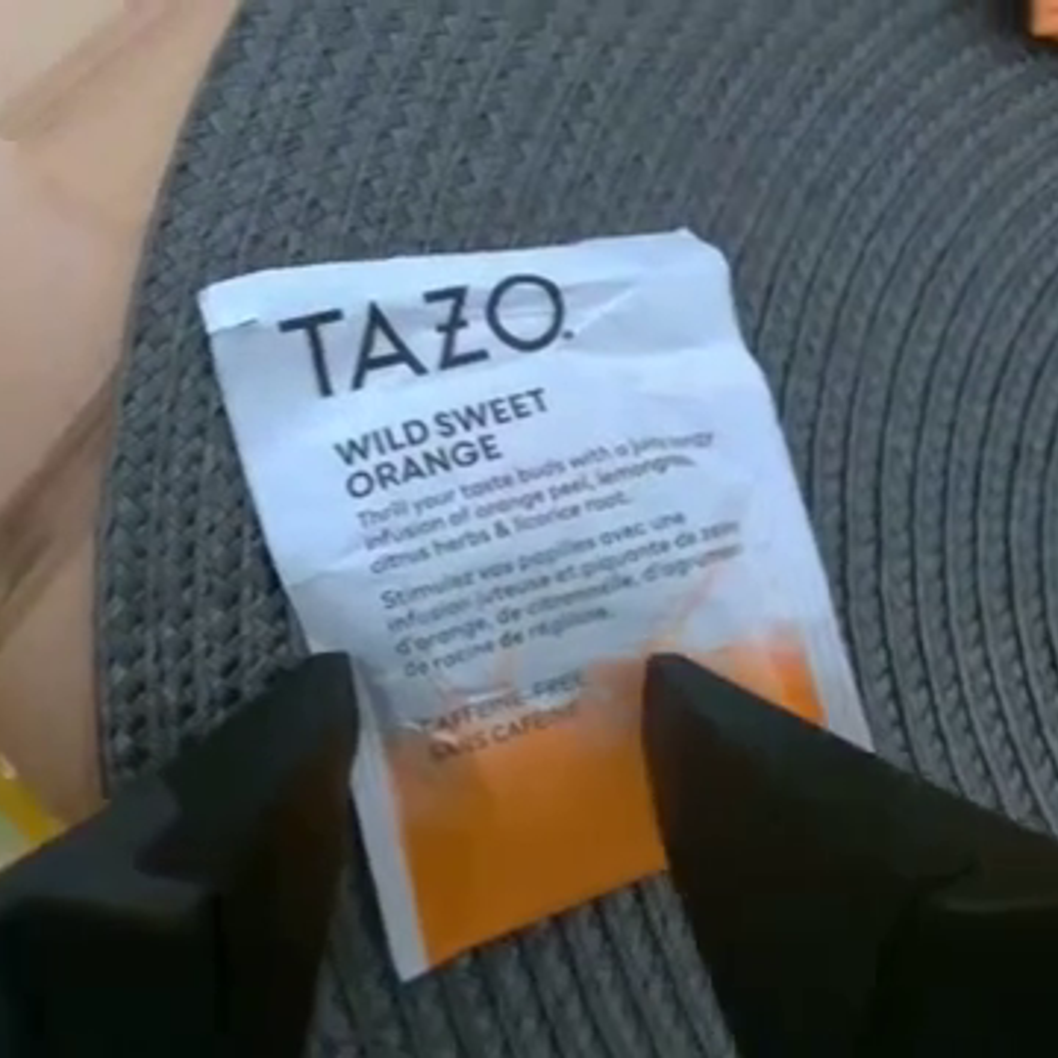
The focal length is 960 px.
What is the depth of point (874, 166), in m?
0.127
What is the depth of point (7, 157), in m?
0.103
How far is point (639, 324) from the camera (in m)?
0.112
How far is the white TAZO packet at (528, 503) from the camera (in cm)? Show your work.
Real size: about 7.2 cm
Opposite edges: (454, 257), (641, 876)
Size in the image = sqrt((641 - 454)^2 + (876 - 257)^2) = 647 px
Distance from the camera = focal length * real size / size in the image = 960 * 7.2 / 647 = 10.7 cm
